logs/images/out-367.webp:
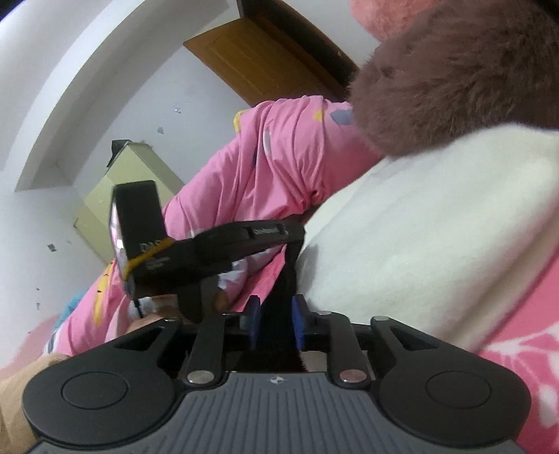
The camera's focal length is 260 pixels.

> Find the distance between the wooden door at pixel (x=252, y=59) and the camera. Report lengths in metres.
1.82
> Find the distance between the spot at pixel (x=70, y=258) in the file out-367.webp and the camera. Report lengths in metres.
1.74
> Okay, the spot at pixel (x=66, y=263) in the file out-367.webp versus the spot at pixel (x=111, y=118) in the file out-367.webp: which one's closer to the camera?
spot at pixel (x=66, y=263) in the file out-367.webp
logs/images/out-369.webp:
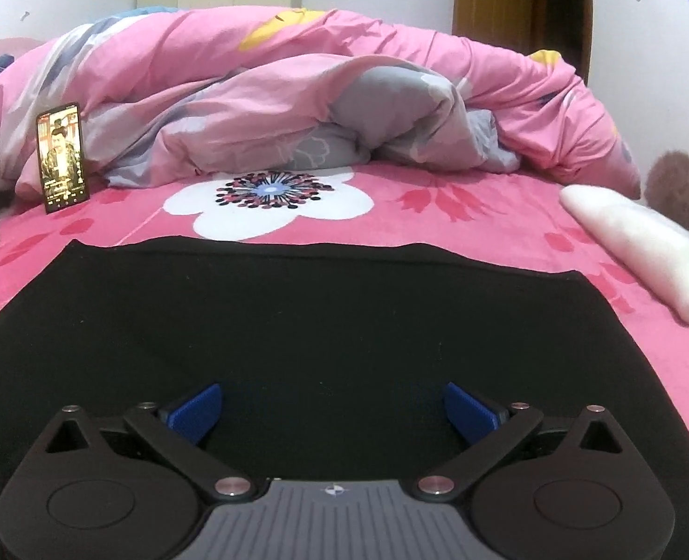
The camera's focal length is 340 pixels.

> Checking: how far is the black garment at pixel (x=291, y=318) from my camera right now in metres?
0.18
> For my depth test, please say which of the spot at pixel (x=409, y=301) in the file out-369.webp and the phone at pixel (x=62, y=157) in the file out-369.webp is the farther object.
phone at pixel (x=62, y=157) in the file out-369.webp
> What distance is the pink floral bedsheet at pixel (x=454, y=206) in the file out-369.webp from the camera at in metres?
0.37
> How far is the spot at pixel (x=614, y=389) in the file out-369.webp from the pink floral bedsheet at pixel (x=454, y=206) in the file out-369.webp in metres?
0.27
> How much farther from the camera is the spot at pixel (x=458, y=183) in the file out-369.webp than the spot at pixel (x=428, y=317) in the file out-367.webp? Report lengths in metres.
0.34
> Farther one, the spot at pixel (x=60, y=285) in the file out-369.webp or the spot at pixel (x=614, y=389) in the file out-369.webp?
spot at pixel (x=60, y=285) in the file out-369.webp
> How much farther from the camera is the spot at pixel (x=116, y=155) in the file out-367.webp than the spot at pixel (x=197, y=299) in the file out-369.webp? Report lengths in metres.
1.68
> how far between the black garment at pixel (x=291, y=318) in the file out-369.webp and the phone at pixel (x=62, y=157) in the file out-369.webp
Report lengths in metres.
0.44
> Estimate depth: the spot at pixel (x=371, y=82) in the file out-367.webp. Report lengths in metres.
0.23
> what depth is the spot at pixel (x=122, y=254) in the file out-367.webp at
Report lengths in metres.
0.15
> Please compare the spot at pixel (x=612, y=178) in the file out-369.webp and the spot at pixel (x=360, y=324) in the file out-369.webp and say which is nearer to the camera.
spot at pixel (x=360, y=324) in the file out-369.webp
